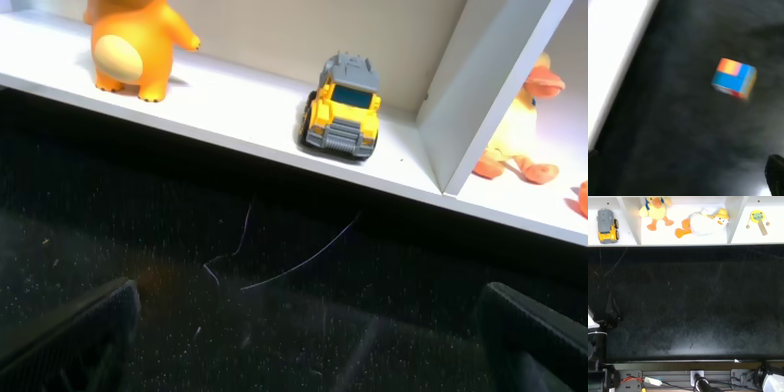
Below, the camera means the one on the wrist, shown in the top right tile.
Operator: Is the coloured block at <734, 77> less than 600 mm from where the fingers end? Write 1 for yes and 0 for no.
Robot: 1
